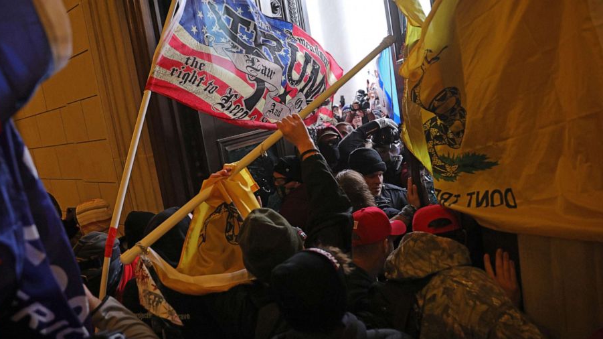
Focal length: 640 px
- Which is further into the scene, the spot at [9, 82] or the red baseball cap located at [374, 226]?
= red baseball cap located at [374, 226]
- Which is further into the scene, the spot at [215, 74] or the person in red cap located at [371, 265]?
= spot at [215, 74]
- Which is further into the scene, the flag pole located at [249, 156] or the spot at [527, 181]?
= flag pole located at [249, 156]
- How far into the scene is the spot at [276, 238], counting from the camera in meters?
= 2.54
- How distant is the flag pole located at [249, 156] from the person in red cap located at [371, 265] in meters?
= 0.75
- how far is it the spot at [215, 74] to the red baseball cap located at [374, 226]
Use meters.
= 1.28
